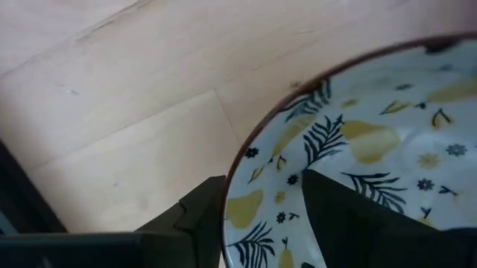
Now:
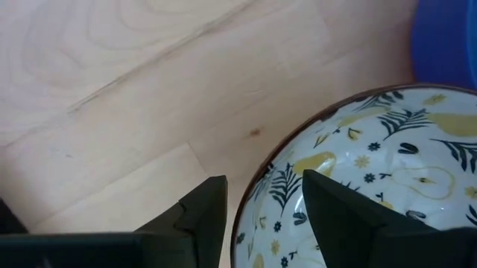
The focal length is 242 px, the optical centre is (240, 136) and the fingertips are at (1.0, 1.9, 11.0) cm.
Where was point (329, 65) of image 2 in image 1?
[397, 8]
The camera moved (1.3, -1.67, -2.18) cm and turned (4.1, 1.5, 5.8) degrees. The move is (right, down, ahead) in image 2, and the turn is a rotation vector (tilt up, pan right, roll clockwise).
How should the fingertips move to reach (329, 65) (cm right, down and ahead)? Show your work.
Same point in image 1: (397, 8)
Lens distortion: small
With the camera's turn undone = (397, 8) rotated by (-4.1, -1.5, -5.8) degrees = (371, 17)
Shift in y = 17 - 65 = -48 px
Pixels from centre = 17 - 136 = -119 px
Depth = (focal length · move down - pixels from centre · move ahead) / shift = (242 · (-1.67) - (-119) · (-2.18)) / (-48) = (-404.14 - 259.42) / (-48) = -663.56 / (-48) = 13.8 cm
Right of the camera = (x - centre x) · depth / focal length = (329 - 240) · 13.8 / 242 = 5.1 cm
Down from the camera = (y - centre y) · depth / focal length = (65 - 136) · 13.8 / 242 = -4.0 cm
From the fingertips = (right, down, depth) - fingertips = (5.1, -4.0, 13.8) - (1.0, 1.9, 11.0) = (4.1, -5.9, 2.8) cm
If I closed now, would that point be between the fingertips? no
